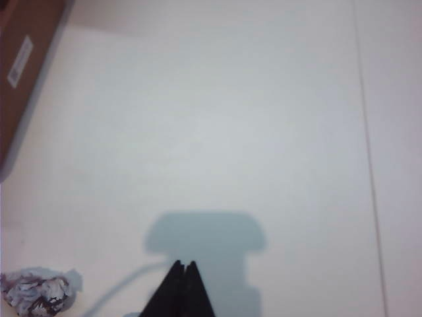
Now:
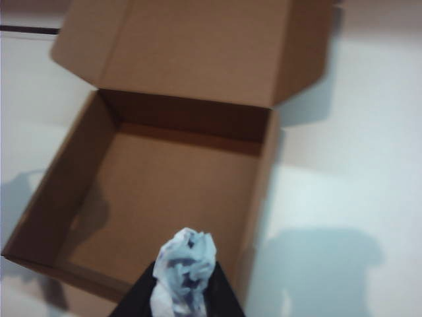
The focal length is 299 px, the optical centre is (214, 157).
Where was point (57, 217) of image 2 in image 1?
out of view
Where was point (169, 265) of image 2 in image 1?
moved
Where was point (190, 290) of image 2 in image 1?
moved
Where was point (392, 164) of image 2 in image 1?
[177, 28]
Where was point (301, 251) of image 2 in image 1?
[83, 104]
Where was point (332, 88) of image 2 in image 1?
out of view
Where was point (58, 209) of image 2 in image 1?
out of view
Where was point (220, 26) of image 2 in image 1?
out of view
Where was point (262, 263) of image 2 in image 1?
[38, 119]
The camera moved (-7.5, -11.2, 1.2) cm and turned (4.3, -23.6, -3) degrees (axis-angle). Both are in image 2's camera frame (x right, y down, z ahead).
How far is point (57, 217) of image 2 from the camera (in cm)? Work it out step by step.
Match in image 1: out of view, so can't triangulate
Depth by eye ≈ 30.7 cm
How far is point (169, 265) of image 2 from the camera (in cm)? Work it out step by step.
Match in image 1: it moved, so can't triangulate
Depth by eye ≈ 9.1 cm
